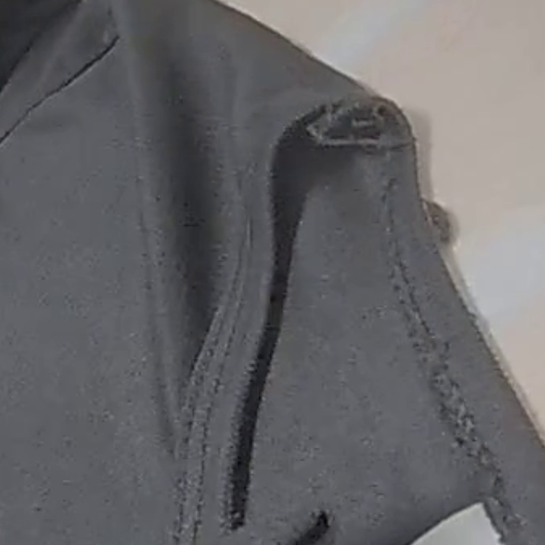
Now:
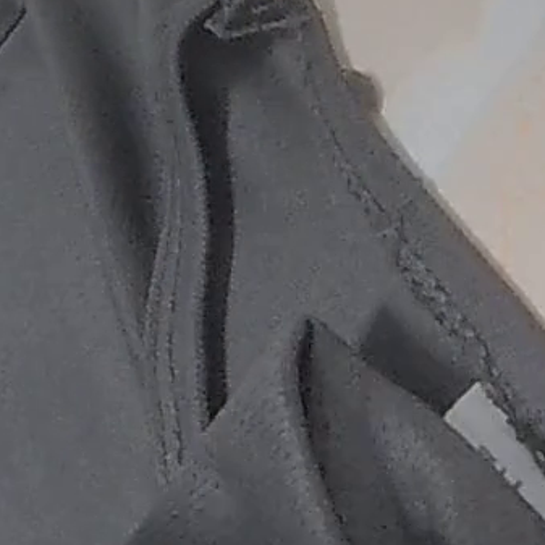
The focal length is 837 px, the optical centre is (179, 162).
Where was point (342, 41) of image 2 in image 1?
[428, 171]
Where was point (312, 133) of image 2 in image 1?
[378, 247]
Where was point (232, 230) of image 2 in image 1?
[286, 329]
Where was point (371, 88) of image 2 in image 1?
[447, 223]
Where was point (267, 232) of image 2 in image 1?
[322, 341]
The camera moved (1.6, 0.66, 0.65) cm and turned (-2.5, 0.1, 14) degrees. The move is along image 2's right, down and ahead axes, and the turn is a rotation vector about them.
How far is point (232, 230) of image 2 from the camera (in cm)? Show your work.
Same point in image 1: (286, 329)
Lens distortion: small
With the camera's turn undone = (286, 329) rotated by (2.5, -0.1, -14) degrees = (316, 261)
Disparity in x = 316 - 232 = 84 px
Pixels from centre = 316 - 179 = 137 px
Depth = (focal length * move right - pixels from centre * move ahead) / disparity = (837 * 1.6 - 137 * 0.65) / 84 = (1339.2 - 89.05) / 84 = 1250.15 / 84 = 14.9 cm
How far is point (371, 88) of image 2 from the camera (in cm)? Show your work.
Same point in image 1: (447, 223)
Lens distortion: too large to triangulate
Depth by eye ~ 13.0 cm
